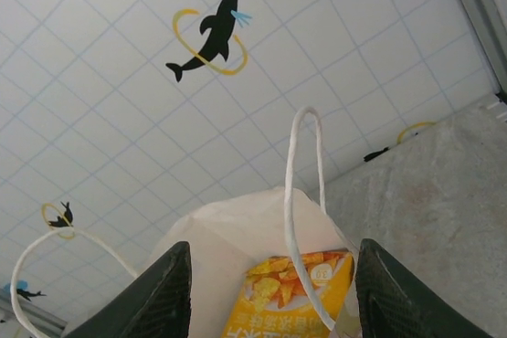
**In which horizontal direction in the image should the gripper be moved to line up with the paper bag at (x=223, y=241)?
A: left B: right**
A: left

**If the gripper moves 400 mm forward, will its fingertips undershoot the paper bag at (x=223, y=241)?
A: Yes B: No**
B: No

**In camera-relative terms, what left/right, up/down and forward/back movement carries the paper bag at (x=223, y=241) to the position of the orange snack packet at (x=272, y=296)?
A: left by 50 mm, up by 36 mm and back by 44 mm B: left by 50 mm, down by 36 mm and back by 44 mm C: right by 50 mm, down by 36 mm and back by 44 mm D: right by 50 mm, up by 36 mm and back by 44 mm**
C: right by 50 mm, down by 36 mm and back by 44 mm

